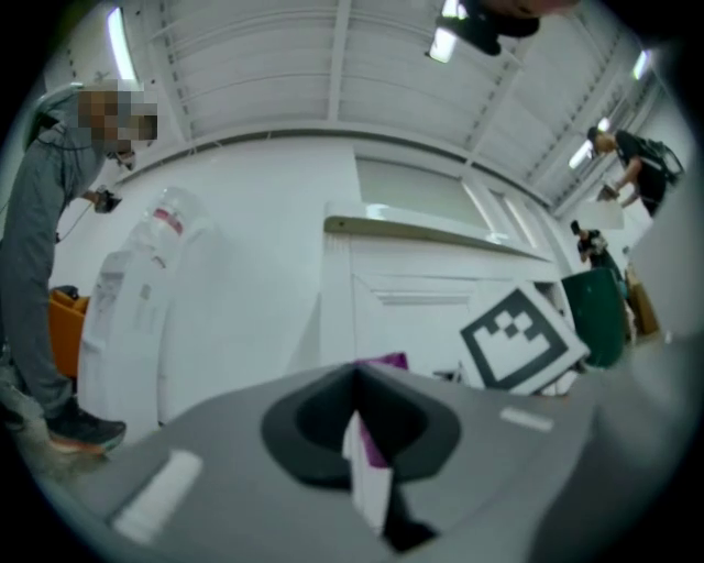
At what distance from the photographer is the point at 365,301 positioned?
0.263m

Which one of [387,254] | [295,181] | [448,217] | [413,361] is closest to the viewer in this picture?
[413,361]

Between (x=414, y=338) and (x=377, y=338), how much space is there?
63 millimetres

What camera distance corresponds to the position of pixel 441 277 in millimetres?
311

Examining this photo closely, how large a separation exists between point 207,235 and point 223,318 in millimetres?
572

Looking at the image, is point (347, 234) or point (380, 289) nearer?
point (380, 289)

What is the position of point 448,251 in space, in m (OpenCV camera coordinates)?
(0.215, -0.070, 0.345)

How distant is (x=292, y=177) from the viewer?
1.123 m

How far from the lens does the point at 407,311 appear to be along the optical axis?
0.272 metres

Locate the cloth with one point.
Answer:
[385, 361]

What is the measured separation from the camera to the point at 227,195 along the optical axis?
0.971 m

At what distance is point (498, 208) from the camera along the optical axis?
148.4 centimetres

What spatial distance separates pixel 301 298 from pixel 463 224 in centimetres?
68.3

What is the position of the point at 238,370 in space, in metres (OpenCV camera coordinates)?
(-0.487, 0.371, 0.562)

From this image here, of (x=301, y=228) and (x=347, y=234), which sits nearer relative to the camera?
(x=347, y=234)

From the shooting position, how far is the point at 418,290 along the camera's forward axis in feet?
0.947

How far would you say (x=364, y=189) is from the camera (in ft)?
4.566

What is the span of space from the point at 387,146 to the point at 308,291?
75.24 inches
